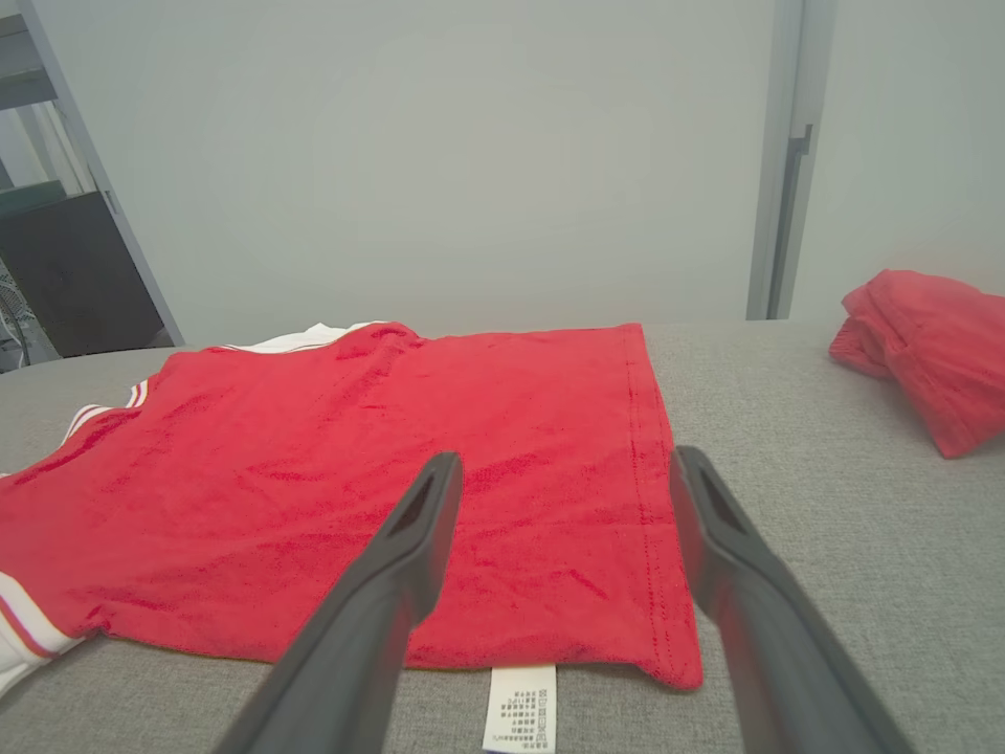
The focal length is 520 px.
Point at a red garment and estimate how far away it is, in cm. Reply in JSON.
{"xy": [994, 359], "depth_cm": 27.1}
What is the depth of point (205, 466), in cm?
31.3
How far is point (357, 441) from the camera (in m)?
0.325
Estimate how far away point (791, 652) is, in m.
0.063
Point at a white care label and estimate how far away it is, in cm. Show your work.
Position in the image: (519, 724)
Edge pixels: (488, 709), (555, 709)
Apparent span = 555 - 488 = 67 px
Physical span ≈ 2.4 cm
Distance = focal length * physical span / apparent span = 520 * 2.4 / 67 = 18.6 cm
